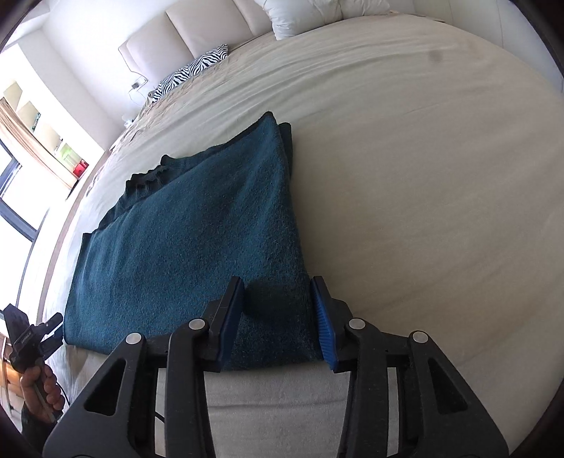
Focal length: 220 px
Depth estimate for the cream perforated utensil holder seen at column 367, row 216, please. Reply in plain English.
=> I can't spot any cream perforated utensil holder.
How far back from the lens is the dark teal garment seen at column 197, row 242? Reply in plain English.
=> The estimated depth of the dark teal garment seen at column 197, row 242 from the camera is 191mm.
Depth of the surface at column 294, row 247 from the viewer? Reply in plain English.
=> The surface at column 294, row 247 has a depth from the camera of 139mm.
